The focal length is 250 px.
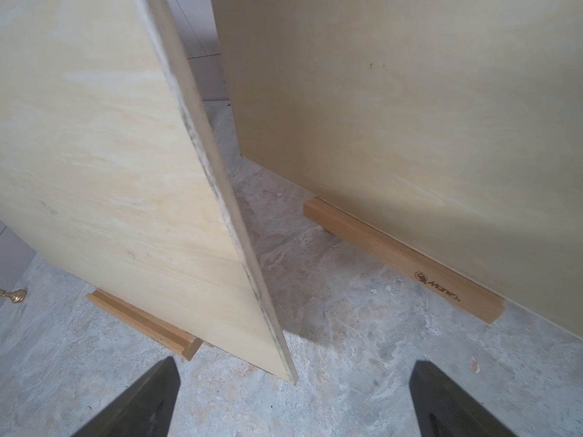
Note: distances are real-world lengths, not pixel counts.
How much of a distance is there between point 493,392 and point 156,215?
0.960 feet

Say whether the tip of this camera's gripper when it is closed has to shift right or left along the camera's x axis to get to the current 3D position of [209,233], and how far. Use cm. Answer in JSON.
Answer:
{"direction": "left", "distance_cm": 3.8}

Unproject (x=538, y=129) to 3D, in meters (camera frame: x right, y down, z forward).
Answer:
(0.131, -0.044, 0.131)

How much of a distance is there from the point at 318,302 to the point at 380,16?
0.816 ft

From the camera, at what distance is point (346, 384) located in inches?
9.53

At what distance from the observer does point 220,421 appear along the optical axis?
26.6cm

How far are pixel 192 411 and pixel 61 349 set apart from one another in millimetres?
284

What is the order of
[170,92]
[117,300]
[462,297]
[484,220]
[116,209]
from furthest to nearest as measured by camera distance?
[117,300]
[462,297]
[484,220]
[116,209]
[170,92]

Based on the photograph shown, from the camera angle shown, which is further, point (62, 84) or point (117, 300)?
point (117, 300)

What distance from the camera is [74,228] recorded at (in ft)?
0.610

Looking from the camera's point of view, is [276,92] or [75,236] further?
[276,92]

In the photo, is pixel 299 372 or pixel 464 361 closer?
pixel 464 361

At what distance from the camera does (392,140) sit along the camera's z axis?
19.2cm

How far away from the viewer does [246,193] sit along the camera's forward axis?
1.321 ft

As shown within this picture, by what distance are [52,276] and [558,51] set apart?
720mm

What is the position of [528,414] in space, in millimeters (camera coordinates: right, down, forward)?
(195, 149, 192)

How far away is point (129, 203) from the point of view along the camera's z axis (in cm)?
12.3

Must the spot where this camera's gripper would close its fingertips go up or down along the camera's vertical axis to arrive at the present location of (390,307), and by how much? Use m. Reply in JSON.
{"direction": "down", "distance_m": 0.035}

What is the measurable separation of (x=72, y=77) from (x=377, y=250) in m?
0.232

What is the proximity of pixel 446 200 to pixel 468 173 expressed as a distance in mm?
25

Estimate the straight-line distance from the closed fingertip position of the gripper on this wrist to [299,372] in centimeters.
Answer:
19.6

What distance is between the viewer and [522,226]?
0.514ft

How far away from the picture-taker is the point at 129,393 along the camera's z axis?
7.2cm

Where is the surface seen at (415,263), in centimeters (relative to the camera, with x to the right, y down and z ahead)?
(10.9, 3.8, 21.4)

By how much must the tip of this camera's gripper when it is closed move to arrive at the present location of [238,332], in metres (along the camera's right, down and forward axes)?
(-0.041, 0.024, 0.085)

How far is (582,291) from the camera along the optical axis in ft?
0.494

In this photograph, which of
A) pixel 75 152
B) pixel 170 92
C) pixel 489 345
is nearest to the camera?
pixel 170 92
